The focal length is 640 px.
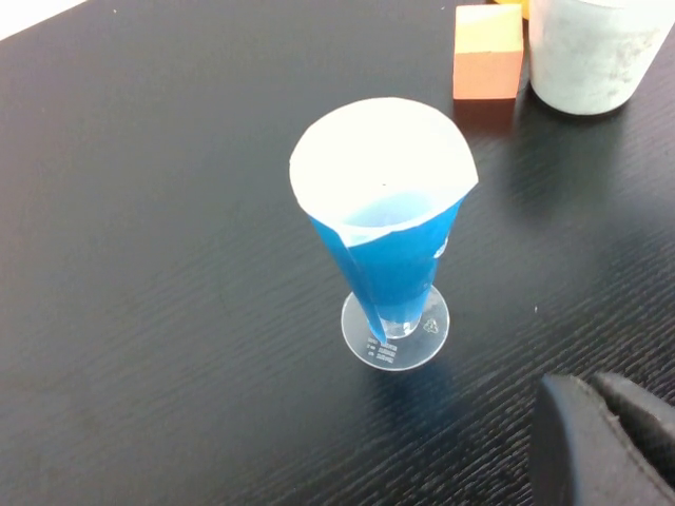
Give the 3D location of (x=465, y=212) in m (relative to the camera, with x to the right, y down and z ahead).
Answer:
(0.068, -0.026, 0.347)

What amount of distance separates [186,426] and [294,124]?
193 mm

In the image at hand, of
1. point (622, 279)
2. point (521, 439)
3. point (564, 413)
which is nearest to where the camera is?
point (564, 413)

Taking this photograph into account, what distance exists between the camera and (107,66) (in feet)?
1.47

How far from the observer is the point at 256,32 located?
449mm

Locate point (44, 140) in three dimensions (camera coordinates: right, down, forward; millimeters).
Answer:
(-189, -77, 416)

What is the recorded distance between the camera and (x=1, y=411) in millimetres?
316

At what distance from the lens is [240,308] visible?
332 millimetres

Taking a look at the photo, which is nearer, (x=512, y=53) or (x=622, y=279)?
(x=622, y=279)

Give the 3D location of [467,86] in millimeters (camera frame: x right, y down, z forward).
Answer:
(75, -102, 380)

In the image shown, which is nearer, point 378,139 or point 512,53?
point 378,139

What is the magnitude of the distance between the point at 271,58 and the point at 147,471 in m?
0.27

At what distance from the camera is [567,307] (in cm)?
31.0

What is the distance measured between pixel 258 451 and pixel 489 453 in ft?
0.33

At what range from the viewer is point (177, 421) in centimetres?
30.3

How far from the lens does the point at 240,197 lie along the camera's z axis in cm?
37.1

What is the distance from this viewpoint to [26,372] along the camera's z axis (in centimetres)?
32.6

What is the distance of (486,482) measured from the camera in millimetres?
272

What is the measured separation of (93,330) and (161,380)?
0.05 metres

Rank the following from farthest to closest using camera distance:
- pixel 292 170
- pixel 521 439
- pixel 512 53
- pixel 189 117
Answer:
1. pixel 189 117
2. pixel 512 53
3. pixel 521 439
4. pixel 292 170

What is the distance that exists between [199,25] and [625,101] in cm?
28.8

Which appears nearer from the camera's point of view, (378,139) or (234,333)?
(378,139)

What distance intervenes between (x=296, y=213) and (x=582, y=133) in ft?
0.55
